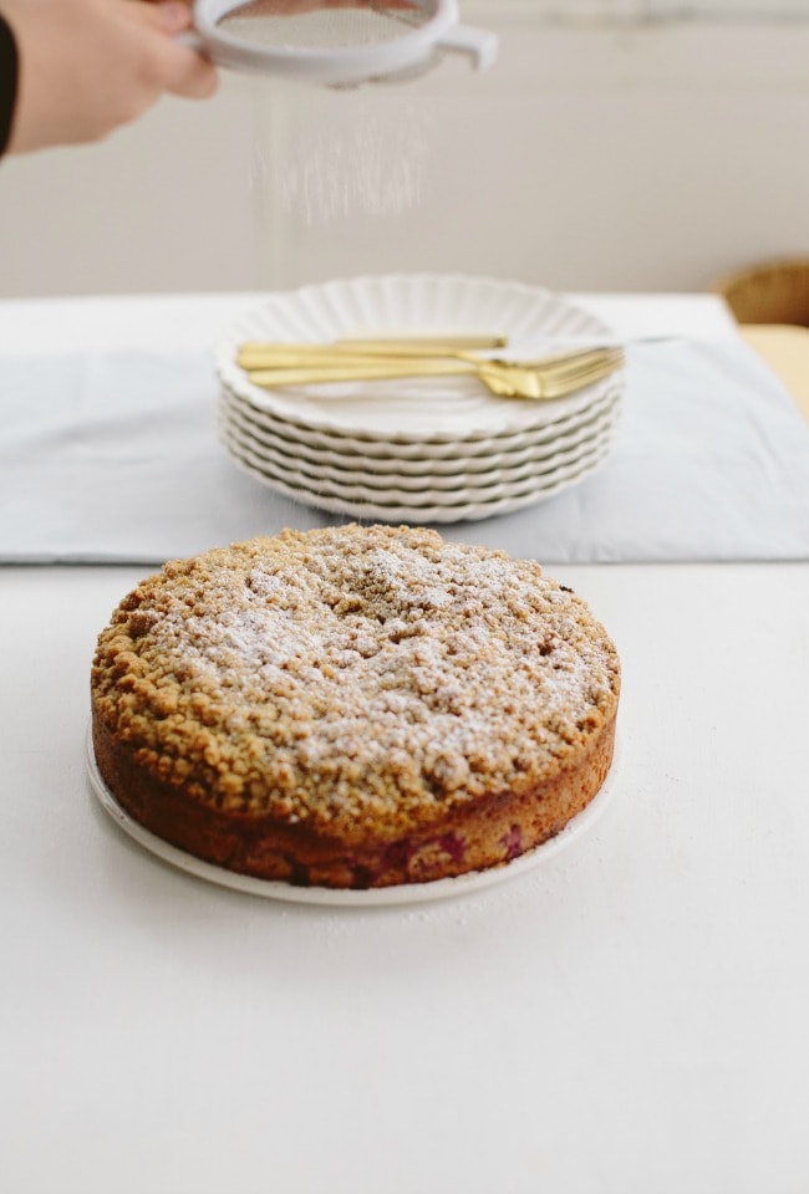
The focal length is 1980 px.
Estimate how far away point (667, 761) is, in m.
0.923
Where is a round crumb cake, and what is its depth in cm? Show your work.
Position in the image: (352, 707)
Endpoints: (95, 707), (614, 707)
Size in pixels = 614 - 95 = 519 px
True size ≈ 22.9 cm
Depth = focal length * true size / size in pixels = 1980 * 22.9 / 519 = 87.4 cm
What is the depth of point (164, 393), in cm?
127.3
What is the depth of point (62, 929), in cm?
83.0
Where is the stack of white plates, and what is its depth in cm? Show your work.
Position in the image: (415, 417)
Endpoints: (220, 402), (620, 406)
Size in pixels = sqrt((620 - 220)^2 + (406 - 402)^2) = 400 px
True size ≈ 22.6 cm
Depth = focal length * true size / size in pixels = 1980 * 22.6 / 400 = 111.9 cm
